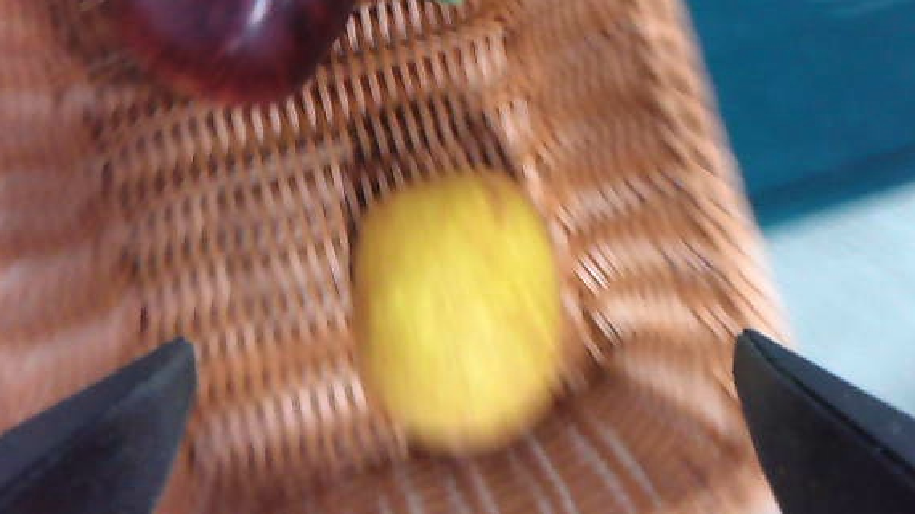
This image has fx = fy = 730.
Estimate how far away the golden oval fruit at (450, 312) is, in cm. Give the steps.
True span: about 5.5 cm
Edges: (352, 325), (562, 299)
Span in pixels = sqrt((562 - 352)^2 + (325 - 299)^2) = 212 px
Distance = focal length * true span / span in pixels = 730 * 5.5 / 212 = 18.9 cm
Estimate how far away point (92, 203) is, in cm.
20.7
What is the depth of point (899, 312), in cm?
25.1
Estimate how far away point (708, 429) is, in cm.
18.9
